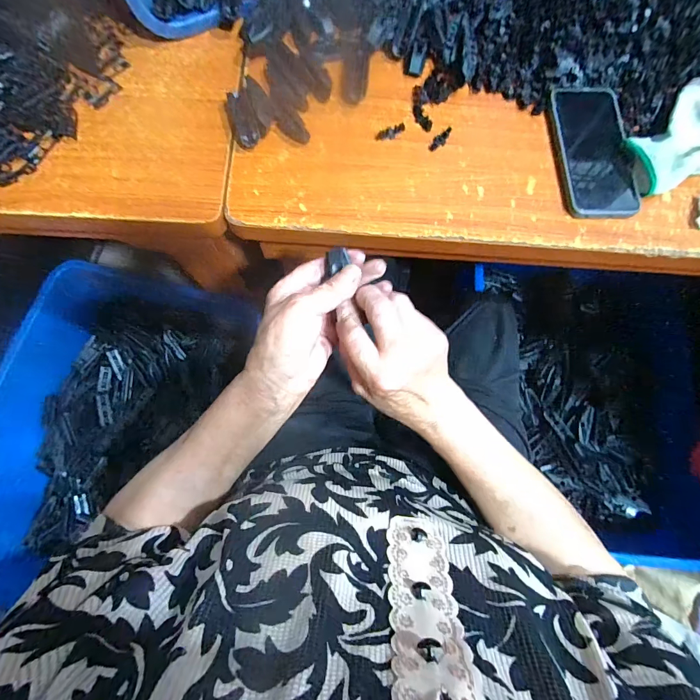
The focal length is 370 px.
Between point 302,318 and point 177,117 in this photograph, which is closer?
point 302,318

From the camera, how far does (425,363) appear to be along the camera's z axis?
30.9 cm

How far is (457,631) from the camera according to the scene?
198mm

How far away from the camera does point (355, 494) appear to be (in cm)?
27.8

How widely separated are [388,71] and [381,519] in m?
0.492

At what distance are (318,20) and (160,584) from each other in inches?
22.86

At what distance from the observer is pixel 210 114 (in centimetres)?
42.7

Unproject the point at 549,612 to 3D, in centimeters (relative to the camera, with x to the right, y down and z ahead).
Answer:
(12.0, 15.8, 22.4)

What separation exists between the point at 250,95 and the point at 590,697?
557 mm

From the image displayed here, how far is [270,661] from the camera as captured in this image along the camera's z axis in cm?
17.1

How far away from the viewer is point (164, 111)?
0.430 meters

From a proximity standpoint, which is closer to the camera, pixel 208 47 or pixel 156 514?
pixel 156 514

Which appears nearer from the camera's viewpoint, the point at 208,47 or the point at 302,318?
the point at 302,318

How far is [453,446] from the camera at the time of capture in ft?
1.119

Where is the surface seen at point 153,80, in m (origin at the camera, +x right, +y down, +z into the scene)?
(-0.232, -0.318, 0.439)

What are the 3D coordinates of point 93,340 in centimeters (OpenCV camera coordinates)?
(-54.0, -2.1, 78.3)

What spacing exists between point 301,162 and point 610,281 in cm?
68.4

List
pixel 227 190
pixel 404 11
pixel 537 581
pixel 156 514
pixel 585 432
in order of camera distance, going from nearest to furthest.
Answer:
pixel 537 581 → pixel 156 514 → pixel 227 190 → pixel 404 11 → pixel 585 432

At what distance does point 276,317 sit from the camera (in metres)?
0.295

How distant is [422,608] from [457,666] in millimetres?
35

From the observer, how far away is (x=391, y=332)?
0.293 metres

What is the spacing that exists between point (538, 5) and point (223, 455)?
619 millimetres

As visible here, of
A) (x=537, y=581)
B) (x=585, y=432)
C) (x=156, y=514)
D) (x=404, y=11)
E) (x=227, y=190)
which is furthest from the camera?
(x=585, y=432)
